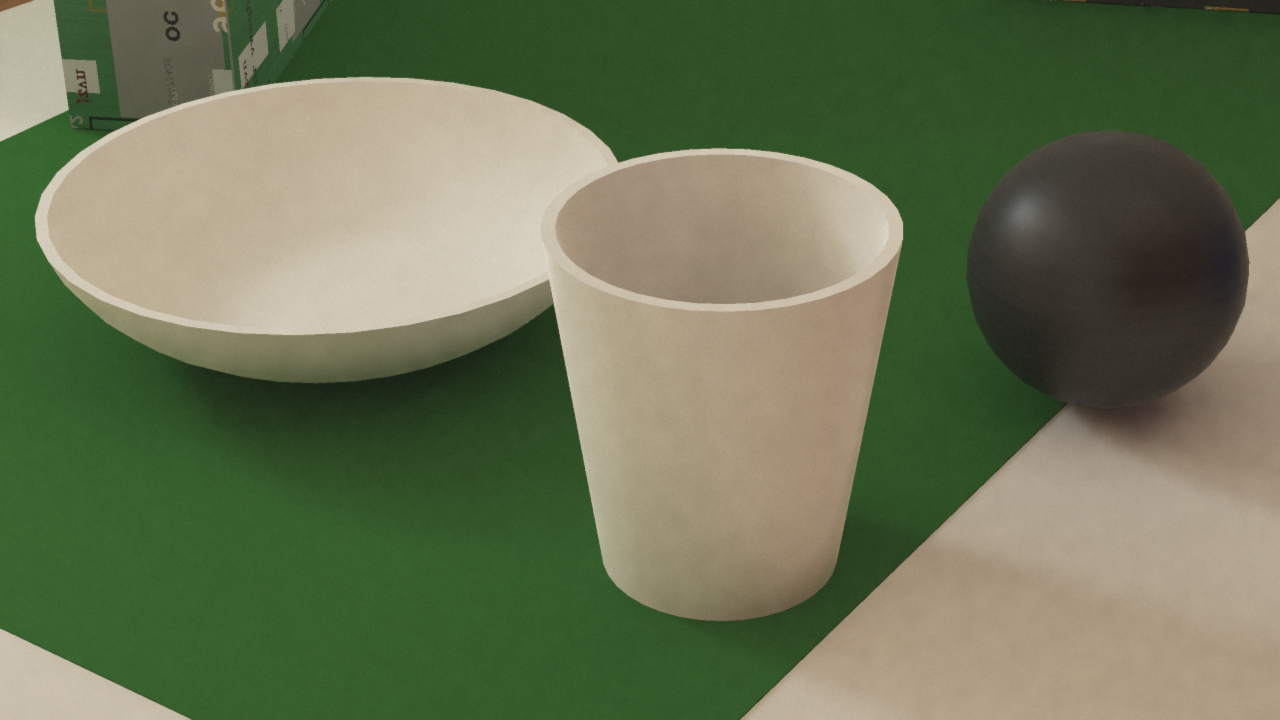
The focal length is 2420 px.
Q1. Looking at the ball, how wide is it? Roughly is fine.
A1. Probably around 6cm.

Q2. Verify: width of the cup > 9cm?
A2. No

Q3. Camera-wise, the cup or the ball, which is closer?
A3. The closer one is the cup.

